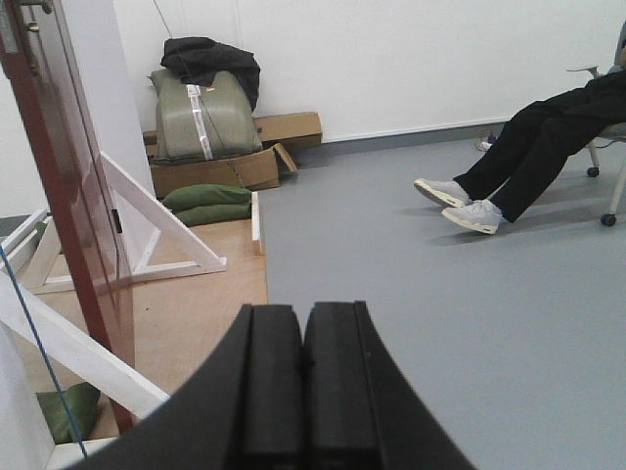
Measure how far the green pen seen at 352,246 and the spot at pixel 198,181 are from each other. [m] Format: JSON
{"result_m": null}
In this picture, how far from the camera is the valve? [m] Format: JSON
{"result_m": null}
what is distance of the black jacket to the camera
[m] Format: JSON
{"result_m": 2.95}
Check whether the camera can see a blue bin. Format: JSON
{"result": false}
